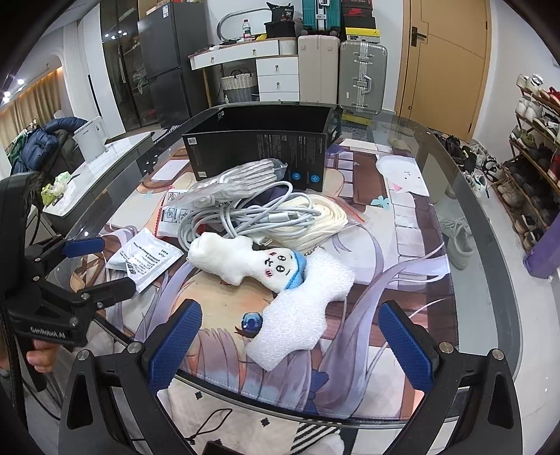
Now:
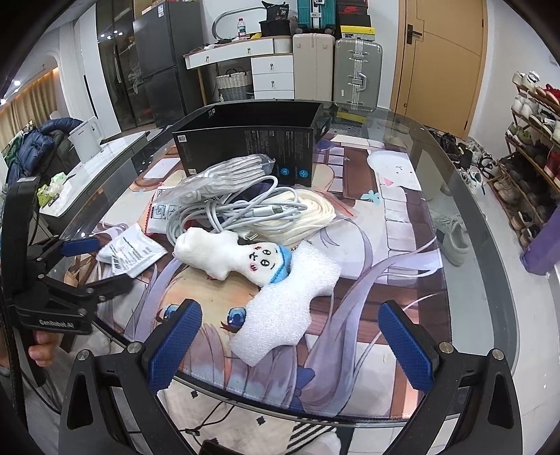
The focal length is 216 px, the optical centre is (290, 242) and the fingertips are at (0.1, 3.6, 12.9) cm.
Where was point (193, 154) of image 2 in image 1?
[202, 156]
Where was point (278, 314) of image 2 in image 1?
[295, 319]
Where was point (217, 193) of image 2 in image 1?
[232, 198]
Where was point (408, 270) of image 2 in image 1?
[417, 275]
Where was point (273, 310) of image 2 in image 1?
[289, 315]
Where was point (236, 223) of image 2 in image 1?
[251, 228]
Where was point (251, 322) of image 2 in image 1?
[267, 327]
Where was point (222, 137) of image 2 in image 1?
[232, 140]
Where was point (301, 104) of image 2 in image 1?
[310, 109]
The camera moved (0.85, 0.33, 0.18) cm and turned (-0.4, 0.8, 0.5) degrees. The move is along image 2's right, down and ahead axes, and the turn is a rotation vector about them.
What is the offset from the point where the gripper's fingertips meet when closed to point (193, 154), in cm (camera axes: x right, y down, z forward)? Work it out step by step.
In image 1: (202, 156)
Lens distortion: too large to triangulate
Depth by eye ≈ 23.1 cm
Right of the camera ≈ -12.1 cm
Down from the camera ≈ -10.9 cm
From the fingertips = (right, down, depth) - fingertips = (-12.1, -10.9, 23.1) - (0.1, 3.6, 12.9) = (-12.2, -14.5, 10.2) cm
Between the fingers? no
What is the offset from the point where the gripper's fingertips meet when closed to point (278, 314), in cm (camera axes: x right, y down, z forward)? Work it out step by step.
In image 1: (295, 319)
Lens distortion: small
With the camera's turn undone = (295, 319) rotated by (0.4, -0.8, -0.5) degrees = (293, 317)
Disparity in x = 293 - 278 = 15 px
Pixels from centre = 293 - 290 = 3 px
Depth = (focal length · move right - pixels from centre · move ahead) / disparity = (216 · 0.85 - 3 · 0.18) / 15 = (183.6 - 0.54) / 15 = 183.06 / 15 = 12.2 cm
Right of the camera = (x - centre x) · depth / focal length = (278 - 290) · 12.2 / 216 = -0.7 cm
Down from the camera = (y - centre y) · depth / focal length = (314 - 242) · 12.2 / 216 = 4.1 cm
From the fingertips = (right, down, depth) - fingertips = (-0.7, 4.1, 12.2) - (0.1, 3.6, 12.9) = (-0.8, 0.5, -0.7) cm
Between the fingers? yes
